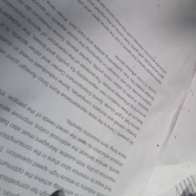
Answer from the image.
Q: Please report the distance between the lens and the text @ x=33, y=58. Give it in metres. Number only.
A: 0.163
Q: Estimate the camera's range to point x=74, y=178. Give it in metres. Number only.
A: 0.173
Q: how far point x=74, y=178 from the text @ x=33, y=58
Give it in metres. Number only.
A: 0.086
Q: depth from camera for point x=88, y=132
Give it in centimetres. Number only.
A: 17.8
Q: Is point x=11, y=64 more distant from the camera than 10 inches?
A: no
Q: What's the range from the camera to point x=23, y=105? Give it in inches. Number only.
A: 6.3
